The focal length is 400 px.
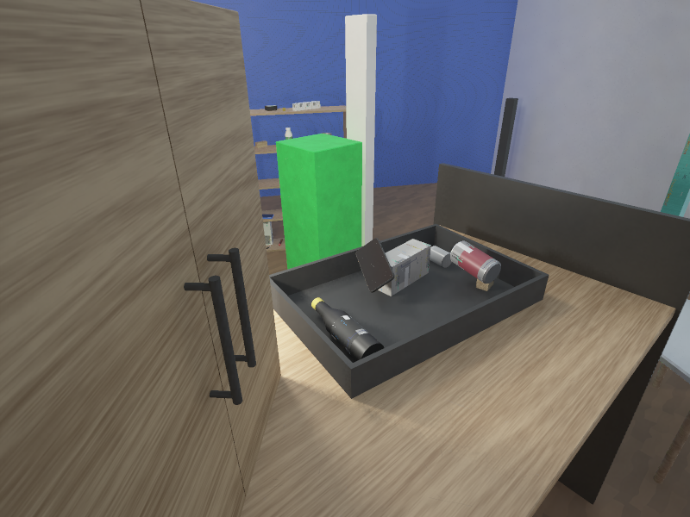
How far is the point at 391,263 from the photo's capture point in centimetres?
104.5

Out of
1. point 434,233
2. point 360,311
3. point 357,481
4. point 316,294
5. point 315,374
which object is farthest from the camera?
point 434,233

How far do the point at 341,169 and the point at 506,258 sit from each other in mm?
1291

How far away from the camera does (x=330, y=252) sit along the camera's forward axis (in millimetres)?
2373

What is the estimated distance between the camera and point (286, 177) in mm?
2317

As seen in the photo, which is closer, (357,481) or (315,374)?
(357,481)

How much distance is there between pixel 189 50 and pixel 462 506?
26.58 inches

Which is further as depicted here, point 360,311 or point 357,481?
point 360,311

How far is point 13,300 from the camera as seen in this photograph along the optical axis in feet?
0.670

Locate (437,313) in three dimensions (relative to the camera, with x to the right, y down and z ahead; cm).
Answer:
(22.9, 13.6, 100.2)

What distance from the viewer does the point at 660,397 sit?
1.789 meters

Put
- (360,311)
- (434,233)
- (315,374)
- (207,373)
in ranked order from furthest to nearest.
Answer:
1. (434,233)
2. (360,311)
3. (315,374)
4. (207,373)

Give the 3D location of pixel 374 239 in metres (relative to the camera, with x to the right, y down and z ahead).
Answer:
(0.080, -0.050, 1.091)

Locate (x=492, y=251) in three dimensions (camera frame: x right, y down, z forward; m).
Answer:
(0.416, -0.021, 1.138)

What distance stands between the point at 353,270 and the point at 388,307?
7.66 inches

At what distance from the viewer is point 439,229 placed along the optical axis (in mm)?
1293

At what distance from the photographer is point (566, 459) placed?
0.650m

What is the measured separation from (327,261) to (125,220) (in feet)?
2.705

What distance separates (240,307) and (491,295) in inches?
31.06

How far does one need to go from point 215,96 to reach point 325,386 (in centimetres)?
56.3

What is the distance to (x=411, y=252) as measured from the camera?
3.592 ft

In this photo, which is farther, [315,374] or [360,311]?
[360,311]

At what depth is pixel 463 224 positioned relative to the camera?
141.2 cm
